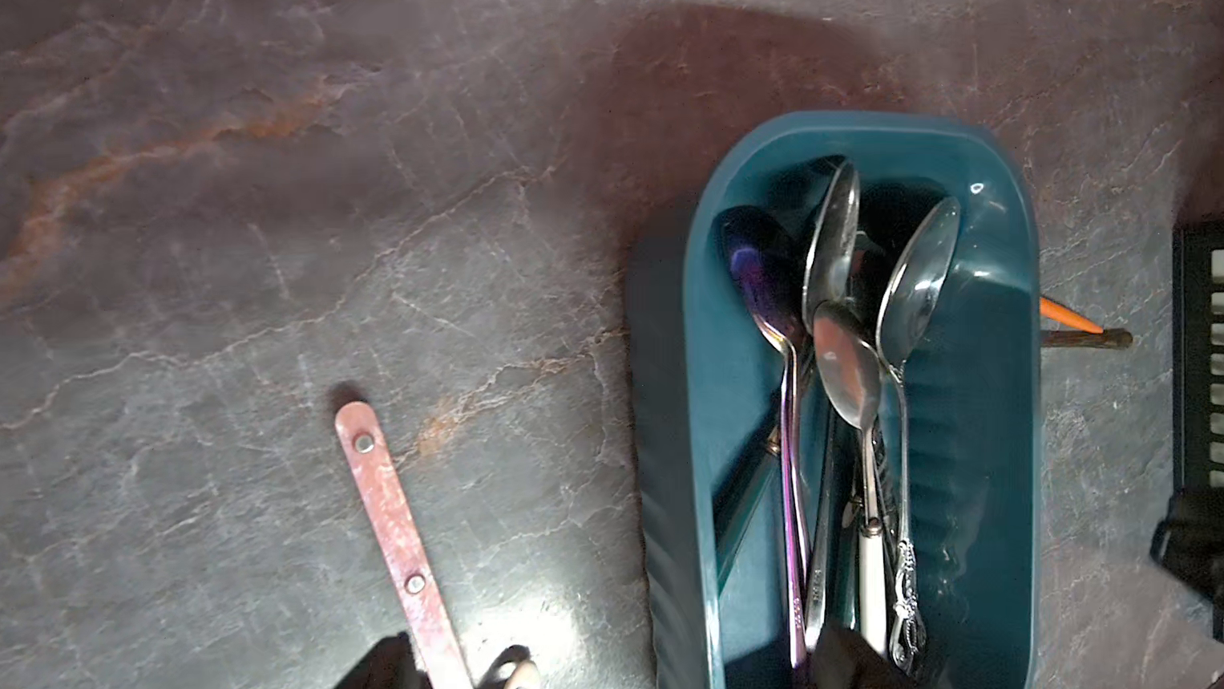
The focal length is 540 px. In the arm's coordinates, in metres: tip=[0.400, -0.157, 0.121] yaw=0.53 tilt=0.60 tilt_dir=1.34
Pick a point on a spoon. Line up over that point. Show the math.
Spoon: pixel (754, 241)
Going straight down, the gripper lands at: (489, 491)
Offset right in the image ≈ 0.107 m
Offset up in the image ≈ 0.087 m
Image right, in the arm's axes = (cos(yaw), sin(yaw)) = (cos(0.53), sin(0.53)) = (0.863, 0.506)
Image up, in the arm's axes = (-sin(yaw), cos(yaw)) = (-0.506, 0.863)
Move = offset right · image right + offset up · image up = 0.107 · (0.863, 0.506) + 0.087 · (-0.506, 0.863) = (0.048, 0.129) m
New position = tip + move = (0.400, -0.157) + (0.048, 0.129) = (0.448, -0.028) m
Distance to move = √(0.048² + 0.129²) = 0.138 m
Lined up before the move (within 0.02 m)? 0.138 ≥ 0.02, so no
